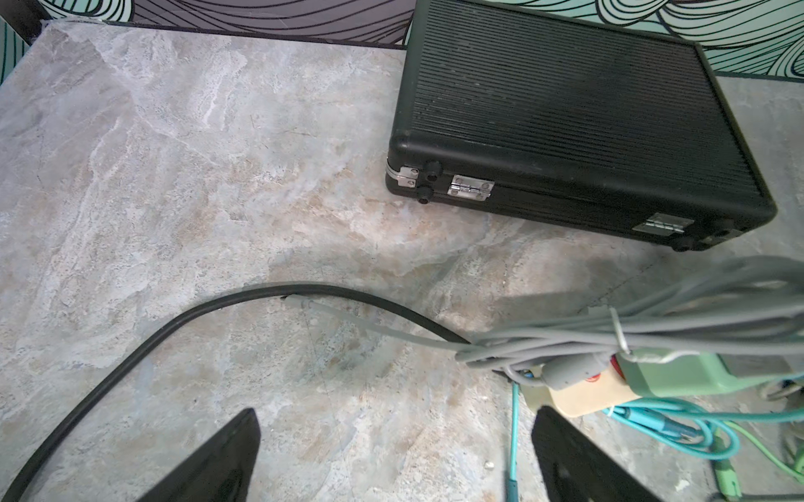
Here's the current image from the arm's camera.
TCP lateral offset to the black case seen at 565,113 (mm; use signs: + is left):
-139
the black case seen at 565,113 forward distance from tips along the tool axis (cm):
19.3
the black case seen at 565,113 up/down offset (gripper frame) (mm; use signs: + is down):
-82
